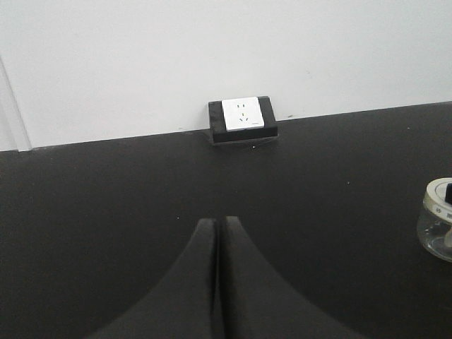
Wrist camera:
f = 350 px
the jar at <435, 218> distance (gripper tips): 38.4 cm
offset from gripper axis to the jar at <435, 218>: 25.8 cm right / 14.8 cm down
